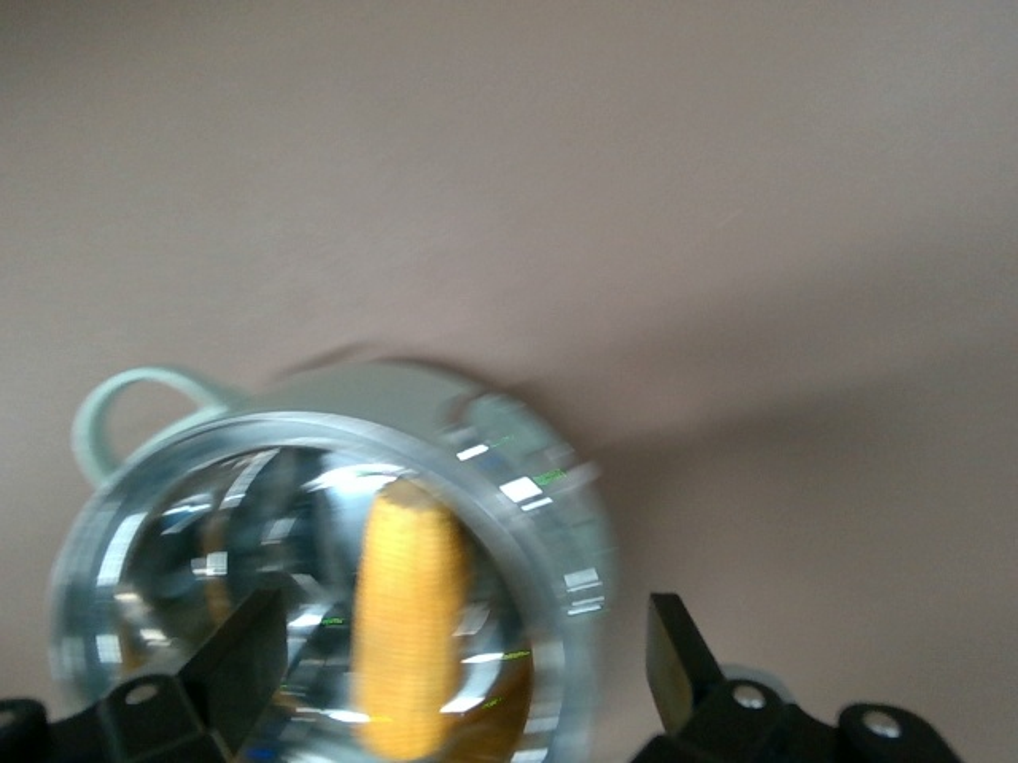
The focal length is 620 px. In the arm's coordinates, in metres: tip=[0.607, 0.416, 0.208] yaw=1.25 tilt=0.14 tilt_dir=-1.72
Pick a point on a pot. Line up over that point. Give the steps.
Pot: pixel (547, 503)
Spot straight below the gripper: (514, 498)
Offset right in the image: about 0.012 m
Offset up in the image: about -0.009 m
Image right, in the arm's axes = (cos(yaw), sin(yaw)) = (cos(1.25), sin(1.25)) = (0.315, 0.949)
Image up, in the arm's axes = (-sin(yaw), cos(yaw)) = (-0.949, 0.315)
Move = offset right * image right + offset up * image up = 0.012 * (0.315, 0.949) + (-0.009) * (-0.949, 0.315) = (0.012, 0.009) m
Target = tip + move = (0.607, 0.416) + (0.012, 0.009) = (0.619, 0.425) m
Distance to move = sqrt(0.012^2 + 0.009^2) = 0.015 m
Lined up before the move (within 0.02 m)? 0.015 < 0.02, so yes
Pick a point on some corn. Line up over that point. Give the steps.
Corn: pixel (407, 614)
Spot straight below the gripper: (514, 498)
Offset right in the image: about -0.047 m
Offset up in the image: about -0.053 m
Image right, in the arm's axes = (cos(yaw), sin(yaw)) = (cos(1.25), sin(1.25)) = (0.315, 0.949)
Image up, in the arm's axes = (-sin(yaw), cos(yaw)) = (-0.949, 0.315)
Move = offset right * image right + offset up * image up = -0.047 * (0.315, 0.949) + (-0.053) * (-0.949, 0.315) = (0.035, -0.061) m
Target = tip + move = (0.607, 0.416) + (0.035, -0.061) = (0.642, 0.355) m
Distance to move = sqrt(0.035^2 + (-0.061)^2) = 0.070 m
Lined up before the move (within 0.02 m)? 0.070 >= 0.02, so no
